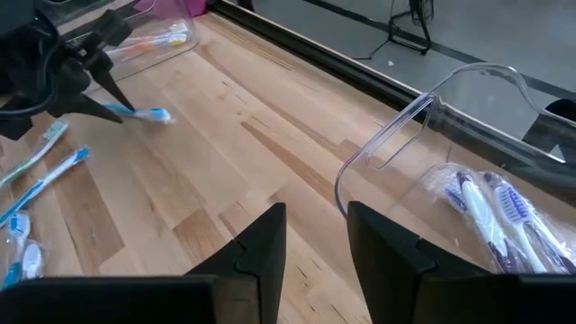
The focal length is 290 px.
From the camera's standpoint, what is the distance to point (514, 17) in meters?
1.80

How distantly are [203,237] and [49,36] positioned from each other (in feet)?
0.81

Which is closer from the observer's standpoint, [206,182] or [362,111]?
[206,182]

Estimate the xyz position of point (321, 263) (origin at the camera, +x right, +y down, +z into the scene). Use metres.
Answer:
(0.024, 0.088, 0.251)

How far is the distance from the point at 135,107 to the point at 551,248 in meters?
0.49

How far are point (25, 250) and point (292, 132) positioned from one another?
29.8 centimetres

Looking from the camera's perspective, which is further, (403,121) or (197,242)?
(197,242)

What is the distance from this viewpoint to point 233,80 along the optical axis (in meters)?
0.43

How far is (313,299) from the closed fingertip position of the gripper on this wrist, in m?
0.16

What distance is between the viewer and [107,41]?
323mm

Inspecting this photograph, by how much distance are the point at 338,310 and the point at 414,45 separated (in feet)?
6.03

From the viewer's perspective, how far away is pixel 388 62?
1709mm

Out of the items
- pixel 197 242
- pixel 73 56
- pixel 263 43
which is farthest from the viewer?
pixel 263 43

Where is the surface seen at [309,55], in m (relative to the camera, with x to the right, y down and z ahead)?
(0.023, -0.154, 0.421)

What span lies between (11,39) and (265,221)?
0.34m

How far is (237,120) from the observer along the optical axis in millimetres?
376

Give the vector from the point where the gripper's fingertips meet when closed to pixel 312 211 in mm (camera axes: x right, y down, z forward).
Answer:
(8, 30, 174)

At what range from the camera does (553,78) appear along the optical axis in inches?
57.48

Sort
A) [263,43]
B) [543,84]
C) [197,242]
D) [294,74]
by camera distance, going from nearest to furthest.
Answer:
1. [197,242]
2. [294,74]
3. [263,43]
4. [543,84]

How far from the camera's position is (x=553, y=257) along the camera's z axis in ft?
0.66

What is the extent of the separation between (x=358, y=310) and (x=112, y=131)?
38.2 centimetres

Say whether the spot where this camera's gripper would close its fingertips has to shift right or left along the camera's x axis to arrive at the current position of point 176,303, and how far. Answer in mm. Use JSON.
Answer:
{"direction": "left", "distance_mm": 25}

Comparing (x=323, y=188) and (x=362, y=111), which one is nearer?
(x=323, y=188)

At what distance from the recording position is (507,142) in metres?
0.27

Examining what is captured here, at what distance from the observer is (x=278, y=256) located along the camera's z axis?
0.267 ft

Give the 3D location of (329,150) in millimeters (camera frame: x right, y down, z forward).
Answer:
(40, -12, 324)

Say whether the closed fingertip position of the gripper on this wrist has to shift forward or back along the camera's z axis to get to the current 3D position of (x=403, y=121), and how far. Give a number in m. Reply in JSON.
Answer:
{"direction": "forward", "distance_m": 0.092}
